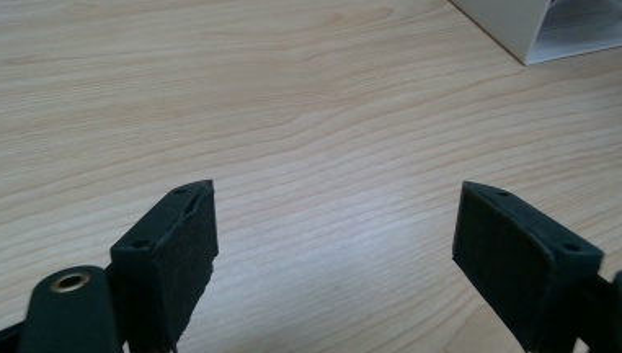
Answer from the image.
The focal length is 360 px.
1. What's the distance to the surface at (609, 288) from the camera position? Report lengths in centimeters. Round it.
That's 6 cm.
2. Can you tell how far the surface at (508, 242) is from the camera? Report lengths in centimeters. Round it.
I'd estimate 8 cm.
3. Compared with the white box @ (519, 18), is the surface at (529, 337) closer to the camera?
Yes
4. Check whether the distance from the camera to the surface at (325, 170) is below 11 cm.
No
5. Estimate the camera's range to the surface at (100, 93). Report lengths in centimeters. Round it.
Maybe 19 cm.
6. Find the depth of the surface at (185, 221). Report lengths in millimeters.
Estimated at 78 mm.
